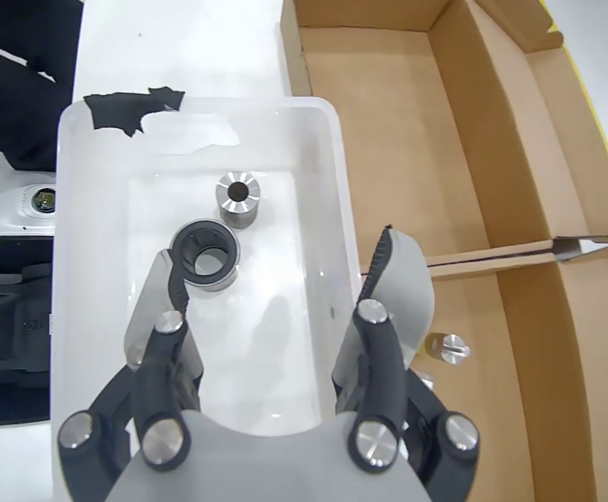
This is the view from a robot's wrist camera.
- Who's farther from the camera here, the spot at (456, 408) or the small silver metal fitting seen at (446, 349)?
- The spot at (456, 408)
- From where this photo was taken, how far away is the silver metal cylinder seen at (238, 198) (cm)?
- 24.0 centimeters
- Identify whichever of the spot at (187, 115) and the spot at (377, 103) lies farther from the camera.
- The spot at (377, 103)
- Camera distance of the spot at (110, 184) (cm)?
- 25.9 centimeters
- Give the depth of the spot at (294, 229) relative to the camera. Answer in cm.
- 29.3 centimeters
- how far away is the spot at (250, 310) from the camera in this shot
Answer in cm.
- 27.0 centimeters
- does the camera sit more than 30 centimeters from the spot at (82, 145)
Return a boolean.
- False
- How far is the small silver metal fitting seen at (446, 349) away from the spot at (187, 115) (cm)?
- 28.4 centimeters
